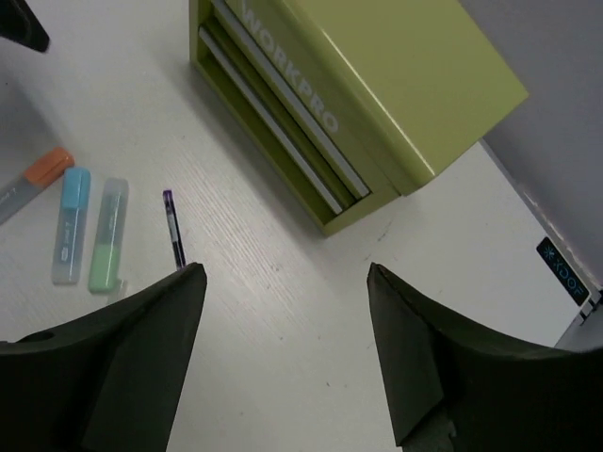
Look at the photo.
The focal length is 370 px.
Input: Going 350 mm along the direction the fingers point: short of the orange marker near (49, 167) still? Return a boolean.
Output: False
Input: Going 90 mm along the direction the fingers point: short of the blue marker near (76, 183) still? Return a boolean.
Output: True
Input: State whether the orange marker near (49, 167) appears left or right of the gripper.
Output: Left.
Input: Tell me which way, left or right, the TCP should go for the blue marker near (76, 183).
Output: Left.
